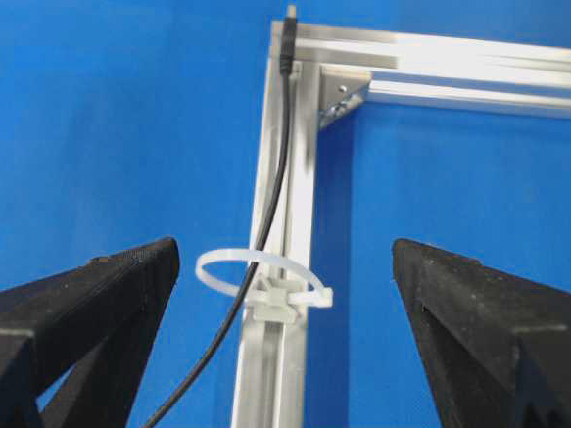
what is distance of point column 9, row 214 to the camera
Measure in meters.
I'd say 0.324 m.
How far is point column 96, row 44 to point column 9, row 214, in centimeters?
My estimate is 11.9 cm.
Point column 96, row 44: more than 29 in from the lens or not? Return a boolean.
false
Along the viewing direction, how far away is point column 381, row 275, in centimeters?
It's roughly 32.3 cm from the lens.
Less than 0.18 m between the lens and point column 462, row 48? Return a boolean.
false
